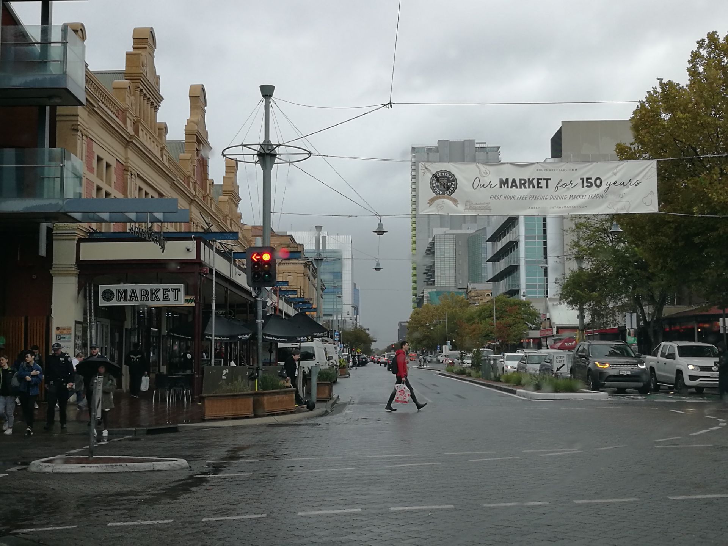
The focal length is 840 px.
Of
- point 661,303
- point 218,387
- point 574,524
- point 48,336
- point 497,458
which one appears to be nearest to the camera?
point 574,524

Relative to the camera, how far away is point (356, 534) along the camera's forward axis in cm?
739

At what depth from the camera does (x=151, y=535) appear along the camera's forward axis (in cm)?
756

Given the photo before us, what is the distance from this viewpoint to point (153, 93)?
38344mm

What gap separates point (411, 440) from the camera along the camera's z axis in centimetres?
1544

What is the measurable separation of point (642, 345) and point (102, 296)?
36007 mm

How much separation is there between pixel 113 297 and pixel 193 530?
69.3 ft

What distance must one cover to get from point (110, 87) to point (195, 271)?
17320 mm

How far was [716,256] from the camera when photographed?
30078 mm

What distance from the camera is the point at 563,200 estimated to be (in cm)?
2161

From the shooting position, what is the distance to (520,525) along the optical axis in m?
7.66

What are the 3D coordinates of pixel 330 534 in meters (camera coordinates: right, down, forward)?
(-0.29, 2.30, 7.41)

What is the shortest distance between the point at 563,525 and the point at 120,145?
2866cm

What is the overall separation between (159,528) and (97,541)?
0.63 metres

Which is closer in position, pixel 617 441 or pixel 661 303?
pixel 617 441

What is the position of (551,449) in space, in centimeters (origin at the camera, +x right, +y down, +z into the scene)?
(299, 282, 1343)

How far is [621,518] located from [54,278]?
2354 centimetres

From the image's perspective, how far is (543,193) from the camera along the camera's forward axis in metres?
21.6

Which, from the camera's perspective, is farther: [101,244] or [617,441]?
[101,244]

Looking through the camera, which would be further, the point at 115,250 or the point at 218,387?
the point at 115,250

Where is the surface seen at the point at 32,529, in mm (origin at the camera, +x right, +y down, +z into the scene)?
(-3147, 2441, 7996)

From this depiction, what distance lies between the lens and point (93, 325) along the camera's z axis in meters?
28.7

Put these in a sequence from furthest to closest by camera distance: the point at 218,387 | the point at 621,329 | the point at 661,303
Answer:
the point at 621,329, the point at 661,303, the point at 218,387
